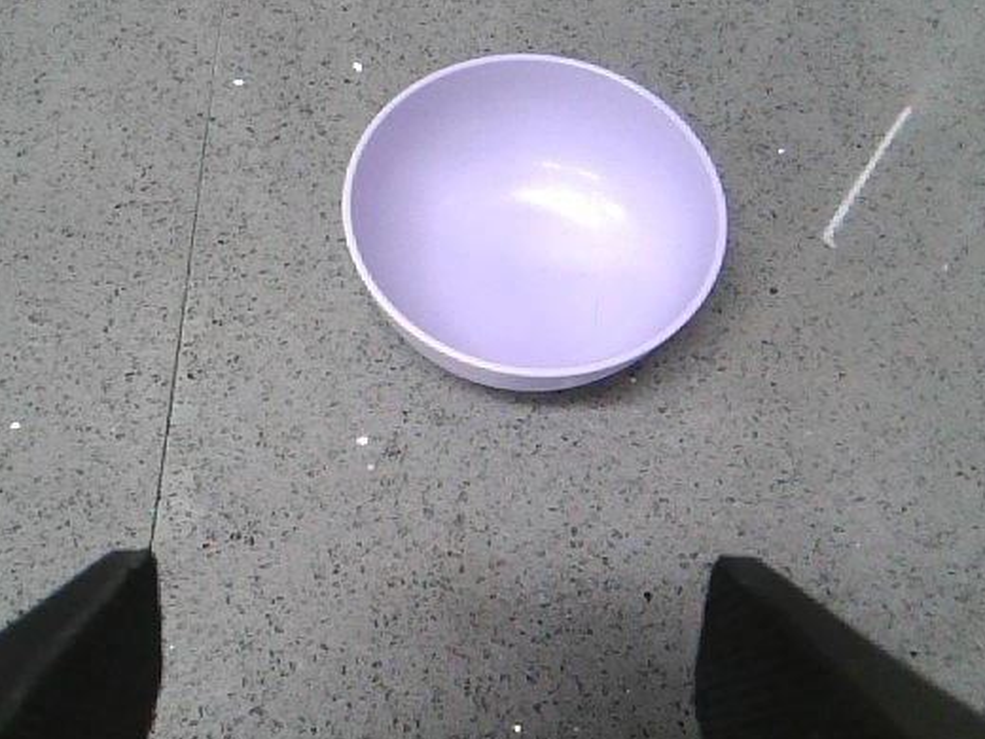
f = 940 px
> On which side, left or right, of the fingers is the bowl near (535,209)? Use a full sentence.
With respect to the fingers, the bowl near (535,209) is located on the right.
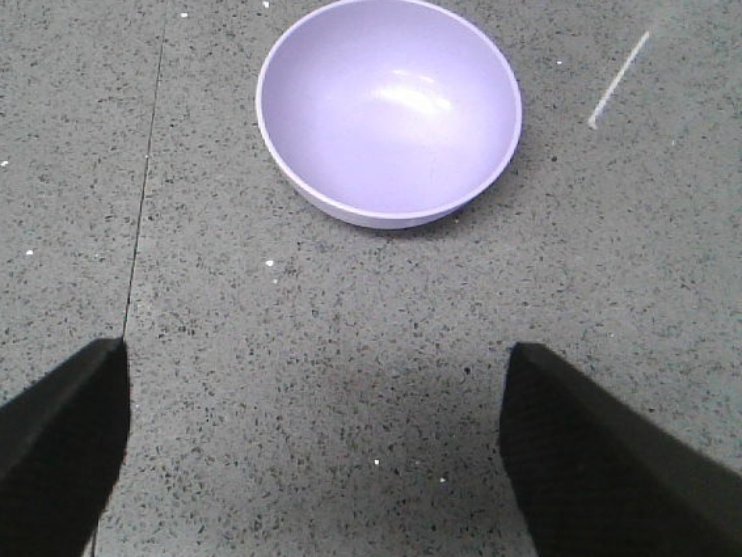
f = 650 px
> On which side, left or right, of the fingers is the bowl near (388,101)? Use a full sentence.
With respect to the fingers, the bowl near (388,101) is located on the right.
